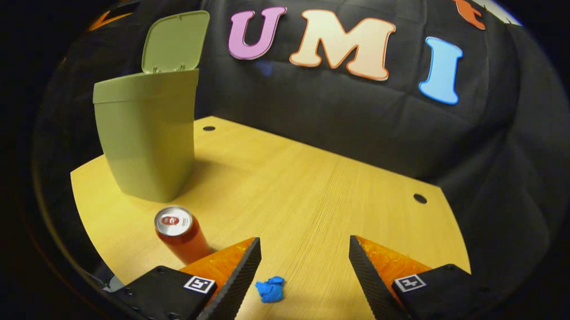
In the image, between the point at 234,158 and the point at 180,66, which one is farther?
the point at 234,158

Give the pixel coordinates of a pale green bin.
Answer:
(148, 137)

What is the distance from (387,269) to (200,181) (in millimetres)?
439

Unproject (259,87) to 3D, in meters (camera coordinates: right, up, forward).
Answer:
(-0.118, 0.353, 0.719)

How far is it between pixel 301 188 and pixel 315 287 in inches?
11.27

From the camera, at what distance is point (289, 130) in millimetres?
748

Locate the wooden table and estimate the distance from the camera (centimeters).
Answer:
[312,187], 47.3 centimeters

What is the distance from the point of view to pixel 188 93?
333 millimetres

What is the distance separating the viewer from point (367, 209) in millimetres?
411

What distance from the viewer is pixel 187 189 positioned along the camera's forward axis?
0.385 metres

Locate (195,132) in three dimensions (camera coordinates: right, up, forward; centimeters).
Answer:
(-38.1, 12.8, 69.0)

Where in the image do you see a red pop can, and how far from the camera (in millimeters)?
(181, 237), 170 millimeters

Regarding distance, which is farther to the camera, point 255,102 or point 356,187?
point 255,102

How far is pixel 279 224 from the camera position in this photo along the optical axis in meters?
0.343

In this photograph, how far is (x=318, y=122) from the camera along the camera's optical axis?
68.2 cm

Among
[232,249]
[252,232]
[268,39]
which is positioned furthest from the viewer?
[268,39]

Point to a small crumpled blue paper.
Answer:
(271, 289)

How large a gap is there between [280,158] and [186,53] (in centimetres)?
46.5

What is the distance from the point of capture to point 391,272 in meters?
0.074

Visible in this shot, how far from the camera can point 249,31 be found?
2.024 feet

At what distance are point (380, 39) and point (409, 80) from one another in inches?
8.20
